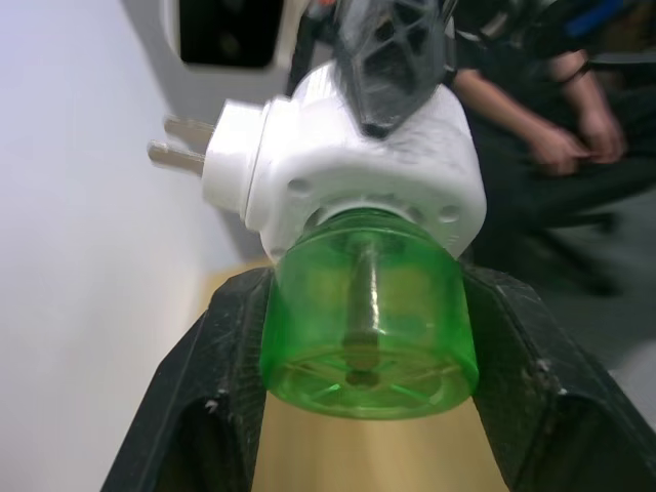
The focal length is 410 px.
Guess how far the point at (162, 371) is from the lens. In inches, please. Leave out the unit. 2.5
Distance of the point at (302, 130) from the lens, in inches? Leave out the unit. 3.5
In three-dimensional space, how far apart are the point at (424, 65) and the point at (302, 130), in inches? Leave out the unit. 1.2
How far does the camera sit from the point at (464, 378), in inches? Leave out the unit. 2.8
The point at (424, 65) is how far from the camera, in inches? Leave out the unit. 3.5
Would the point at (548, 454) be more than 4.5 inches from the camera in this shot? Nope.
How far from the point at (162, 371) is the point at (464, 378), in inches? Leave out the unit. 2.0
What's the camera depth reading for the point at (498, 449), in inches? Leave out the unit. 2.8
